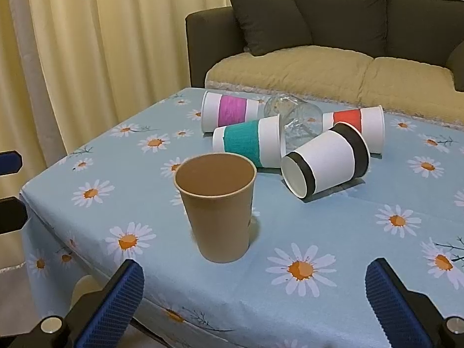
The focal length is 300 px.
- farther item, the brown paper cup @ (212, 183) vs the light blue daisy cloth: brown paper cup
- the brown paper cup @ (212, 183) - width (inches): 2.3
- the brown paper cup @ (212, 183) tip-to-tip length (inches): 4.0
